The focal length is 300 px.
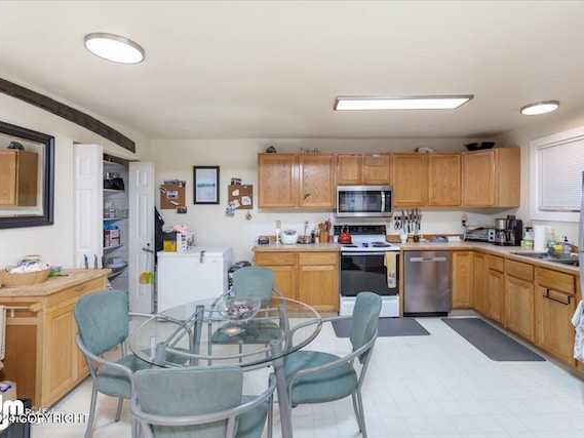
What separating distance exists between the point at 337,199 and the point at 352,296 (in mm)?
1235

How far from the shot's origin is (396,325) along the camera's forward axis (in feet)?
11.5

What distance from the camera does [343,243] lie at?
396 centimetres

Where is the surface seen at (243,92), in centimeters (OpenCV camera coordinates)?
(-40, -106, 257)

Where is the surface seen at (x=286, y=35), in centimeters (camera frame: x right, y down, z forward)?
(-3, -103, 171)

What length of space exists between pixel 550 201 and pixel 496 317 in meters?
1.41

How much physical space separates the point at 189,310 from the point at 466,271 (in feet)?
10.6

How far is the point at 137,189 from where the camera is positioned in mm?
3896

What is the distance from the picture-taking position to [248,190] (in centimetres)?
429

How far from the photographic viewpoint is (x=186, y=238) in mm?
3845

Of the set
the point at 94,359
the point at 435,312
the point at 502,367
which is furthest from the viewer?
the point at 435,312

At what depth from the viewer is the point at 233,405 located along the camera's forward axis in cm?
112

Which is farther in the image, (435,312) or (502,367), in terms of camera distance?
(435,312)

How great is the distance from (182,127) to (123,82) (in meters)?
1.33

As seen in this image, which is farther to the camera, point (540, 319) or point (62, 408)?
point (540, 319)

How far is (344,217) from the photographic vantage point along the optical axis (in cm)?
417

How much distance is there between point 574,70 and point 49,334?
4.00 m

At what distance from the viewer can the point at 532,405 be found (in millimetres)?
2064

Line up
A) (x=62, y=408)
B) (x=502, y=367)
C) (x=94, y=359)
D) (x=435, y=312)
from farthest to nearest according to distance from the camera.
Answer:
(x=435, y=312) > (x=502, y=367) > (x=62, y=408) > (x=94, y=359)

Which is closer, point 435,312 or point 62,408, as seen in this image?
point 62,408

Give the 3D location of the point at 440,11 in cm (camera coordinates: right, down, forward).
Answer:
(74, -103, 148)

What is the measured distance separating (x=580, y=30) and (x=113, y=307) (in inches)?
125

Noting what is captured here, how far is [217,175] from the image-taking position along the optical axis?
4279mm
